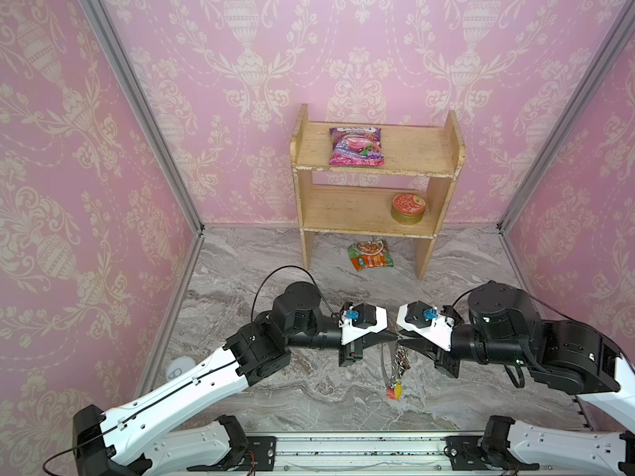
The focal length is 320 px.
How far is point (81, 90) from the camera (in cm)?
71.0
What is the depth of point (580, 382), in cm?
37.1
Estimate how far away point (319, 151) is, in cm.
80.7
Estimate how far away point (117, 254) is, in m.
0.824
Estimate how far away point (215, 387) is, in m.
0.452
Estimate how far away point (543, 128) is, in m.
0.969
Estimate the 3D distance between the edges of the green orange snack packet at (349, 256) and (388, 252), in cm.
13.7
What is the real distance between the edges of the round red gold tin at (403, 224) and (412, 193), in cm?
10.1
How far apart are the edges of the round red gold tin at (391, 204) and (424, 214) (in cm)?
9.8
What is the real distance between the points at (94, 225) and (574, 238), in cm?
126.5
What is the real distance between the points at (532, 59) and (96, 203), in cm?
113.8
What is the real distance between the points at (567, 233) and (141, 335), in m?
1.282
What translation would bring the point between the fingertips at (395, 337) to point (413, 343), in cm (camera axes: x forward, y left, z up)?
-4.9, -2.2, 0.2
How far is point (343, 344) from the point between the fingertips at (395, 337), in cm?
10.5
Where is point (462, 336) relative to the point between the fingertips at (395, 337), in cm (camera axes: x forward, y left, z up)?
-9.9, -8.1, 2.6
